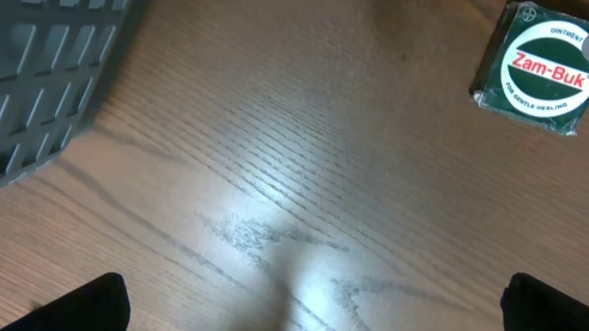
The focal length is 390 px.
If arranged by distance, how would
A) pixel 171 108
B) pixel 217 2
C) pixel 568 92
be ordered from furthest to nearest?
pixel 171 108
pixel 217 2
pixel 568 92

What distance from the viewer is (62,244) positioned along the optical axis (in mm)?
353

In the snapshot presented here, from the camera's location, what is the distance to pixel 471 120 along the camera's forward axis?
0.260 metres

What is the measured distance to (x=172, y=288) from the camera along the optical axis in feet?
1.130

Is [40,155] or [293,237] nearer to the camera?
[40,155]

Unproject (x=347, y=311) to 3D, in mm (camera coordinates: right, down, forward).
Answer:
(44, 120, 319)

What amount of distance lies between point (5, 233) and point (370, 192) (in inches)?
12.94

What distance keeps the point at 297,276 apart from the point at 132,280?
149 millimetres

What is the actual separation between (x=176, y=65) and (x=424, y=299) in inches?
10.29

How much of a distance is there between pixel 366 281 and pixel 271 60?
185 mm

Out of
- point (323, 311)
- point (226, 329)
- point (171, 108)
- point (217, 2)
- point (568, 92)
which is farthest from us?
point (226, 329)

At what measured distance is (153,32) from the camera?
11.19 inches

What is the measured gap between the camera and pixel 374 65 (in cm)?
26.2

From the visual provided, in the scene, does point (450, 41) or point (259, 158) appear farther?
point (259, 158)

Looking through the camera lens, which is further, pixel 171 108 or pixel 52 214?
pixel 52 214

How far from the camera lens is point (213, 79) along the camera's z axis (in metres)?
0.286

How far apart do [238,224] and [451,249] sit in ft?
0.544

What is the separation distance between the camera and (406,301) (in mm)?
307

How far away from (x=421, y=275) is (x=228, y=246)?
0.156 metres

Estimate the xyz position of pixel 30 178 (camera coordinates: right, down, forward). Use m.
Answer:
(-0.224, 0.011, 0.338)

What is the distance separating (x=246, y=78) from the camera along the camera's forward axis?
0.923 feet

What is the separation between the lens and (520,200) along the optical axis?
0.882 ft

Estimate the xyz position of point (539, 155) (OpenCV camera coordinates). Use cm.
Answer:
(16.9, -0.7, 25.8)
